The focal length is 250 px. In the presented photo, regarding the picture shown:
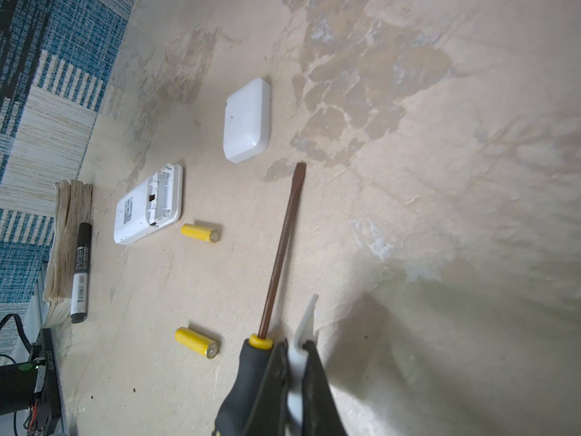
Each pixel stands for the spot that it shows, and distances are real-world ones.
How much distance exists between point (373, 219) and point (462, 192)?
0.038 metres

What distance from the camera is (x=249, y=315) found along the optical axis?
0.162 metres

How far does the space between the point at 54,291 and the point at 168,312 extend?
25.5cm

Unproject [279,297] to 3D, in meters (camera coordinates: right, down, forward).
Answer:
(-0.006, 0.044, 0.150)

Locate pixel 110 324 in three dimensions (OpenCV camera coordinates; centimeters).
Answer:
(-21.0, 11.6, 29.9)

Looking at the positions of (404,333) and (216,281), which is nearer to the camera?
(404,333)

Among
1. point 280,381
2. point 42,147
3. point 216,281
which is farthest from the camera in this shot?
point 42,147

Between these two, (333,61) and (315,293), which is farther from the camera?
(333,61)

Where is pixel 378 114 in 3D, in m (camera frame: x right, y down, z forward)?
(0.046, -0.050, 0.130)

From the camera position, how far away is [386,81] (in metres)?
0.131

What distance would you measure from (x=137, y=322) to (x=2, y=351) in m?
0.683

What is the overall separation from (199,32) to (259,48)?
0.130 meters

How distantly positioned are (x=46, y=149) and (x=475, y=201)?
78.0 centimetres

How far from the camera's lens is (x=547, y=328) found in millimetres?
80

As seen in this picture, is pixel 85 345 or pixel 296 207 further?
pixel 85 345

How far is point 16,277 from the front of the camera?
23.65 inches

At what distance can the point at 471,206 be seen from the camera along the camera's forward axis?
0.323ft

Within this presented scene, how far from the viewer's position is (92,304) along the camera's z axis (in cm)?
35.0

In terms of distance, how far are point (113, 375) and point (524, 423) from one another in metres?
0.336

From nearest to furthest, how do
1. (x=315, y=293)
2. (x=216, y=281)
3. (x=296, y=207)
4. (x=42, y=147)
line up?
(x=315, y=293) → (x=296, y=207) → (x=216, y=281) → (x=42, y=147)

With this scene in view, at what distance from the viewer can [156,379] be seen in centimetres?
21.7

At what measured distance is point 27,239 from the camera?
1.945 ft

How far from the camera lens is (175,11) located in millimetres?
352
